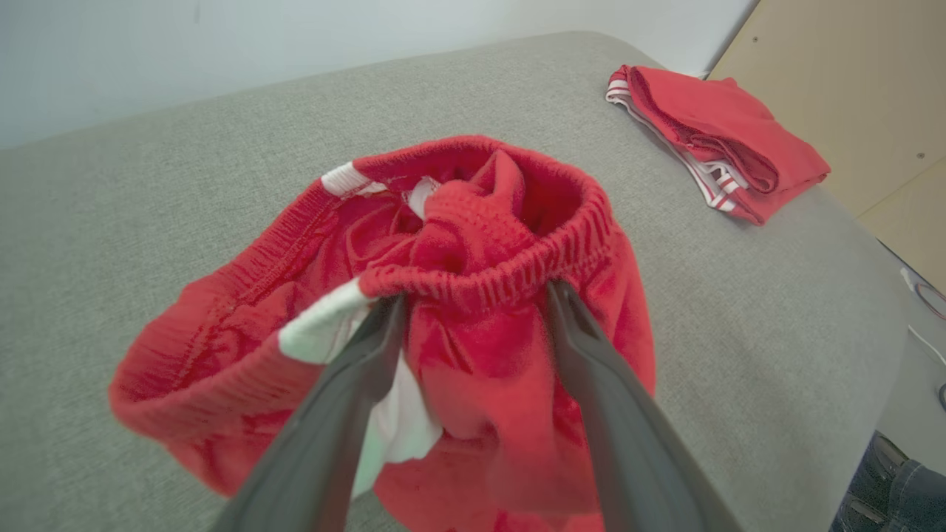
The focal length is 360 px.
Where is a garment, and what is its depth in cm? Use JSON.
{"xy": [754, 165], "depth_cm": 28.2}
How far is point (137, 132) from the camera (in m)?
0.23
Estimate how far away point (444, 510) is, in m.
0.13
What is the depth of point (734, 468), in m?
0.19
